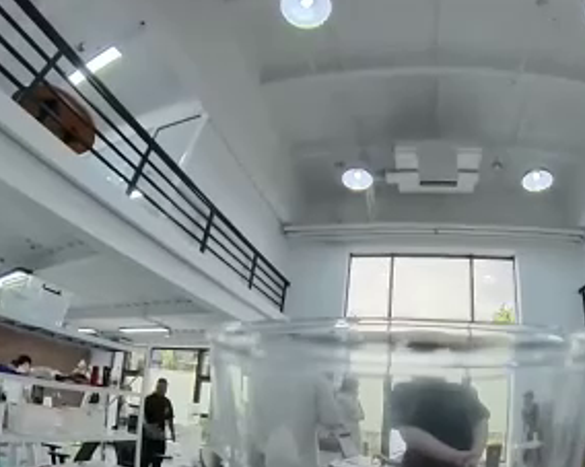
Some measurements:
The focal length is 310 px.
(1) How far off is the spot at <380, 118> from whoever took this picture? Round it. Write numbers in words.
Solution: five hundred sixty-two centimetres
(2) distance from camera to the spot at <207, 266>? Round it. Write numbers in words.
Solution: four hundred two centimetres
(3) I want the one farther from the camera, the spot at <303, 223> or the spot at <415, 217>.
Solution: the spot at <303, 223>
(4) How far apart, point to point, are the spot at <303, 223> and the spot at <380, 118>? Round it. Write numbers in words.
Solution: two hundred sixty-three centimetres
(5) Quick one: the spot at <289, 103> nearer the lens than the spot at <307, 180>? Yes or no?
Solution: yes
(6) Tell me the distance between the spot at <207, 266> and the spot at <307, 180>. Round it. Write numbers in words.
Solution: three hundred seventy-four centimetres
